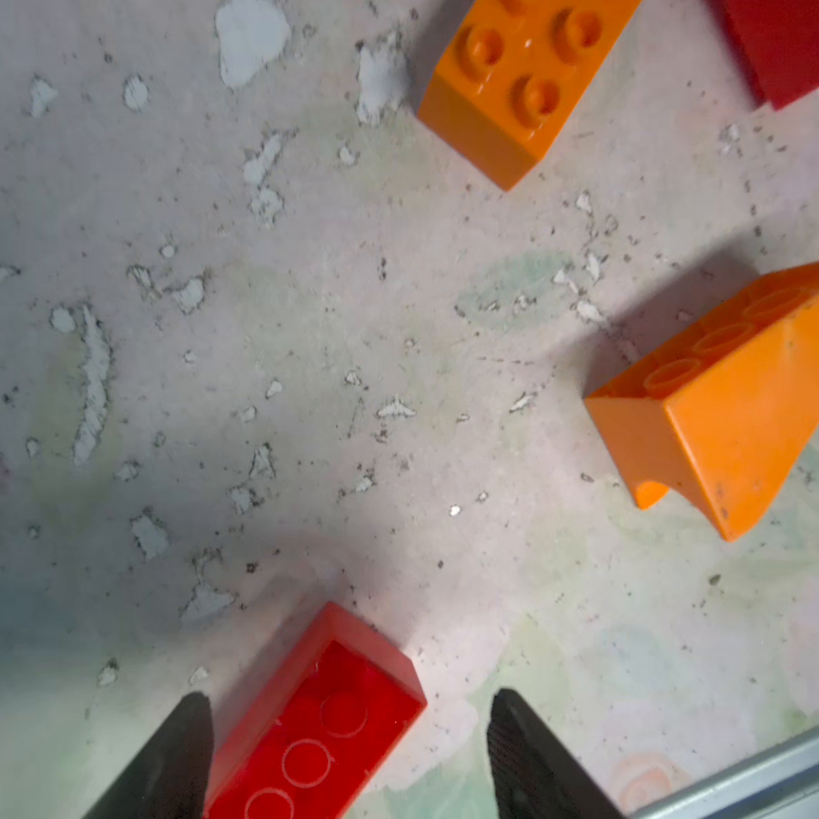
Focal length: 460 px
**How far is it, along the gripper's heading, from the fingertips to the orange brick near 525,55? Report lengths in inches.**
3 in more.

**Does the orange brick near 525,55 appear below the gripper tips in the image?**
No.

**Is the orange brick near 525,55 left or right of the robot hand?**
Looks like right.

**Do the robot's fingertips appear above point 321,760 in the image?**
Yes.

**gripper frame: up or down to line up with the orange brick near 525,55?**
The gripper should go up.

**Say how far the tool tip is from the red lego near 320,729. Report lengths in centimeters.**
Something like 2 cm.

